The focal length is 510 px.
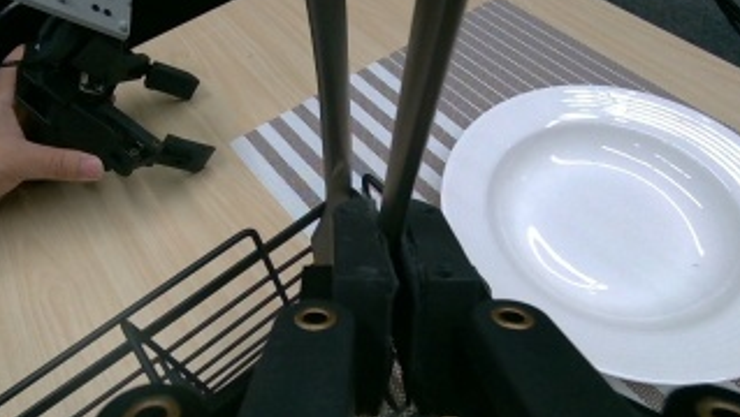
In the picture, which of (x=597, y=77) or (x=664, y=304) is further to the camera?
(x=597, y=77)

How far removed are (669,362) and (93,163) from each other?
355 millimetres

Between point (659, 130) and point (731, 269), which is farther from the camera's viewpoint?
point (659, 130)

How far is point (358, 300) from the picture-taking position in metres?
0.076

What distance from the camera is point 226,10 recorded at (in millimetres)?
499

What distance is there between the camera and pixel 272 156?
0.388 metres

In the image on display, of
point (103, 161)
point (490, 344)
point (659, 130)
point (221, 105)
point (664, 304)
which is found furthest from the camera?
point (221, 105)

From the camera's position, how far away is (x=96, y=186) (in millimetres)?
376

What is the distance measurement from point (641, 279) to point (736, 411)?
286 millimetres

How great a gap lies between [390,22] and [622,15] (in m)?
0.212

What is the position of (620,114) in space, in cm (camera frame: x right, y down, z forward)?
(17.3, -6.5, 36.0)

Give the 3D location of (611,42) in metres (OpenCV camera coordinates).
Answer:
(0.210, -0.145, 0.452)

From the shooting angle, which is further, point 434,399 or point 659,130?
point 659,130

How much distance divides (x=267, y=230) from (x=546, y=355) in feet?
0.986

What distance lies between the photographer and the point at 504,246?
12.56 inches

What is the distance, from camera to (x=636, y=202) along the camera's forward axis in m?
0.346

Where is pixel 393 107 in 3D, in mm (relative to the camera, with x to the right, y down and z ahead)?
(18, -83, 414)

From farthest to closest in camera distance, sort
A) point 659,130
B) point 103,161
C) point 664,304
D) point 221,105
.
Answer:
point 221,105, point 659,130, point 103,161, point 664,304

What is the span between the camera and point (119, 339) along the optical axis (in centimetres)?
30.7

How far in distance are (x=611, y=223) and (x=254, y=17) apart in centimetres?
37.0

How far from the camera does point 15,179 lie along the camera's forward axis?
317 mm

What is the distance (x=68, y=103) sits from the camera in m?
0.304
